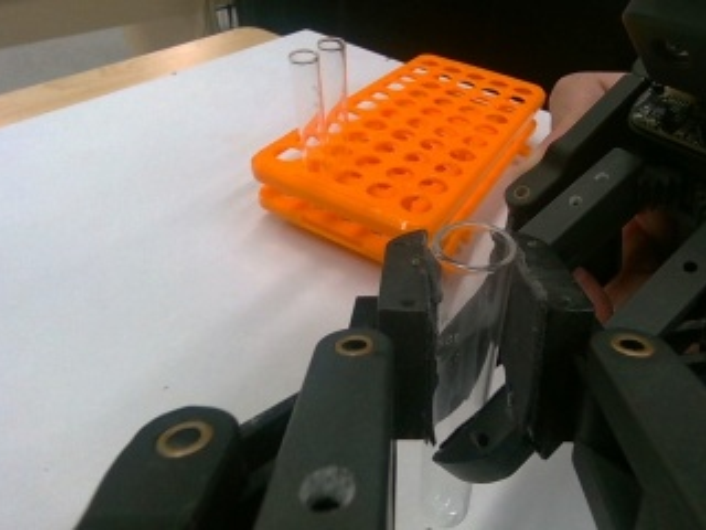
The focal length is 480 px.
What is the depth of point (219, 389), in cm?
22.5
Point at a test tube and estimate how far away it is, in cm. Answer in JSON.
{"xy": [303, 58], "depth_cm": 23.8}
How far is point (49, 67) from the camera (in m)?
1.832
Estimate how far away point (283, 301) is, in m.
0.270
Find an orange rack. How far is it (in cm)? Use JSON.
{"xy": [396, 175], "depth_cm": 29.5}
